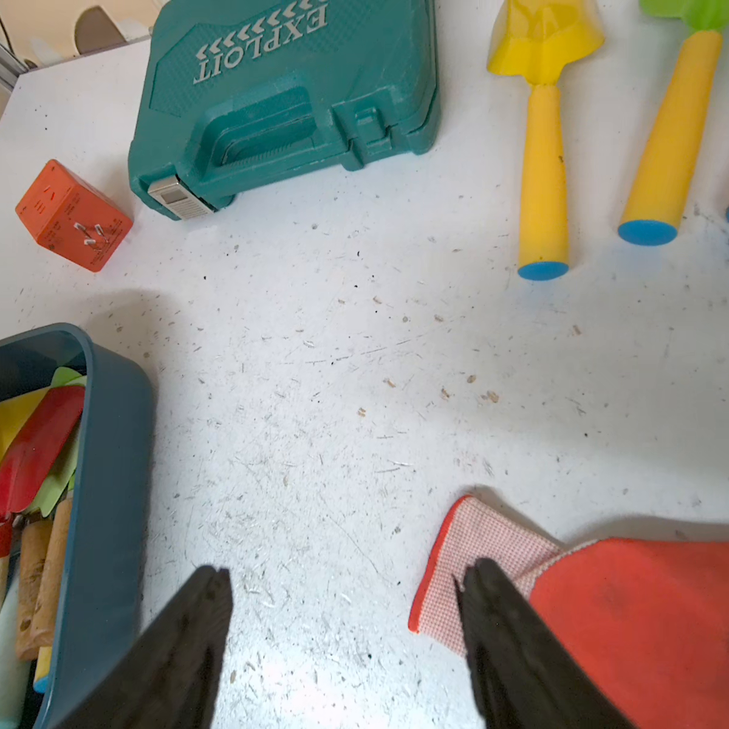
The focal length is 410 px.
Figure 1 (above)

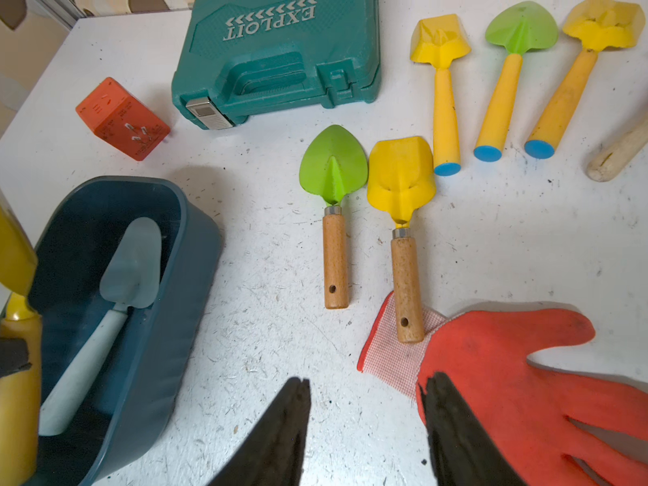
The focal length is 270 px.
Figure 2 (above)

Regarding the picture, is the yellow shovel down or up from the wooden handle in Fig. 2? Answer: up
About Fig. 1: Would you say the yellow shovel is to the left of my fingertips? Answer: no
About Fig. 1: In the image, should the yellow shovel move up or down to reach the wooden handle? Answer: down
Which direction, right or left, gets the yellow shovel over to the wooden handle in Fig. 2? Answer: left
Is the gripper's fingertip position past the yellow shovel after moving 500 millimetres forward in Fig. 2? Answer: yes
